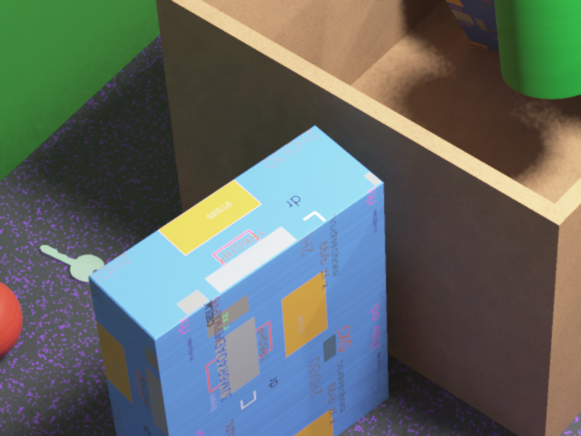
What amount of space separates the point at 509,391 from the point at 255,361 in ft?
0.59

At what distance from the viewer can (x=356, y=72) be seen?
164.4cm

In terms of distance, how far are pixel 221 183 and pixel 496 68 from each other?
254mm

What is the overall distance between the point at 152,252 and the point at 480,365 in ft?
0.82

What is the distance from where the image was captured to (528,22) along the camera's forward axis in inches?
56.69

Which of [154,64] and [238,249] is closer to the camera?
[238,249]

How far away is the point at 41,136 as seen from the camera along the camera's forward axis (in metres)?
1.95

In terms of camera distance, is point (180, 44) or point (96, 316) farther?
point (180, 44)

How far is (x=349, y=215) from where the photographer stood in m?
1.31

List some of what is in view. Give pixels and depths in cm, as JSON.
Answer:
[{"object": "key", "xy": [76, 265], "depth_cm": 155.3}]

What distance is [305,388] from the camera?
1.40 meters

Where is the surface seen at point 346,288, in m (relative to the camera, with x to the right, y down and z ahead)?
(0.033, 0.041, 1.357)

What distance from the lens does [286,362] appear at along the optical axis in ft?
4.47

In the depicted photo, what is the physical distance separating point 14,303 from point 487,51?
401 millimetres

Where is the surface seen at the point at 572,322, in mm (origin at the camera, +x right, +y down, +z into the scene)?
(166, 62, 1370)

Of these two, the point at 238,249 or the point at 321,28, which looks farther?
the point at 321,28

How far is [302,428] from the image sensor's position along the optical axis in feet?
4.67

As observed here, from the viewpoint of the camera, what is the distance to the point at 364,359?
1.42 m
